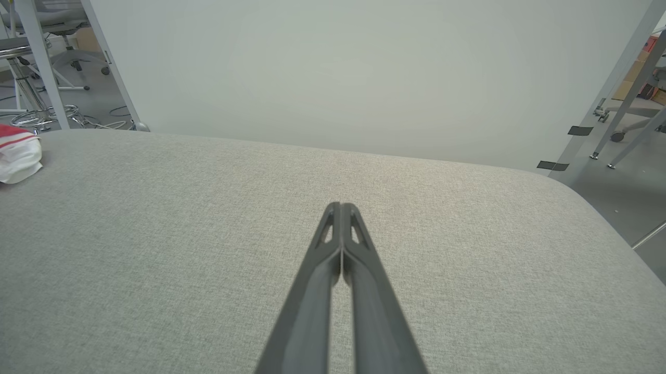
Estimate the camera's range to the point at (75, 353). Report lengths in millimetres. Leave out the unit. 185
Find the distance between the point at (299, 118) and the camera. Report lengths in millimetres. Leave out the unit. 664
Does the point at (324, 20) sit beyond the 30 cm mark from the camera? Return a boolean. true
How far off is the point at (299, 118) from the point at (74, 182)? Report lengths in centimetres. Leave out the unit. 45.8
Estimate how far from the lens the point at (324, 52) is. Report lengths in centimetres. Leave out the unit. 55.3
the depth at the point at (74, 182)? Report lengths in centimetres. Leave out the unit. 34.4
